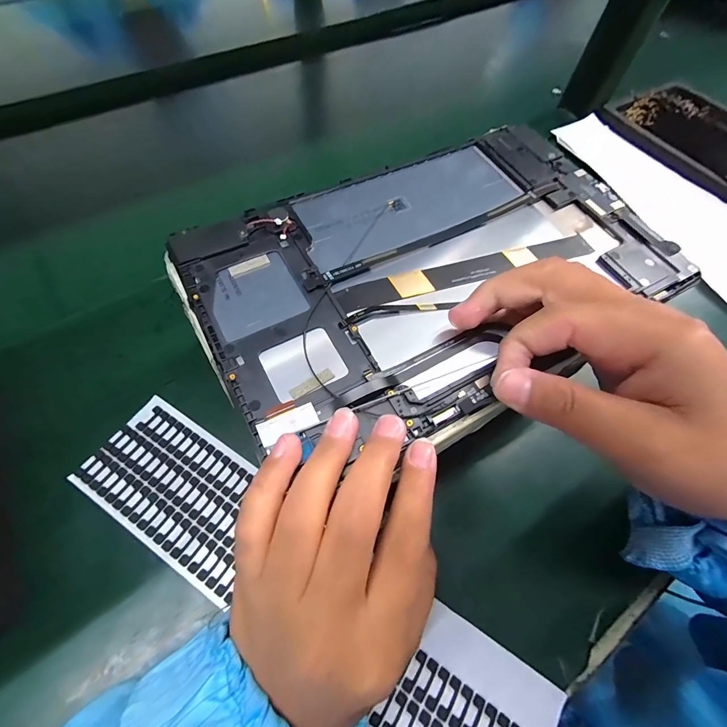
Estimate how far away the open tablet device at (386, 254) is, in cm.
19.3
